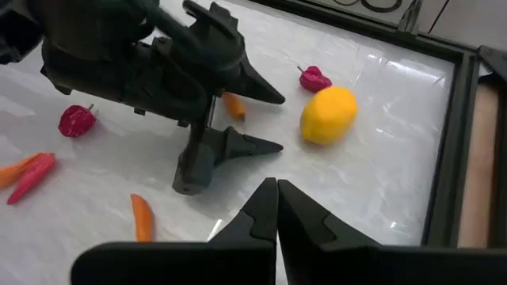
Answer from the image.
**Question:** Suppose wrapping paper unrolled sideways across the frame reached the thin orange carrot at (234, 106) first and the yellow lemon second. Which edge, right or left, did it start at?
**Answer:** left

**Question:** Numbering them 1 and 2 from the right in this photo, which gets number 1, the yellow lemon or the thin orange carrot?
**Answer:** the yellow lemon

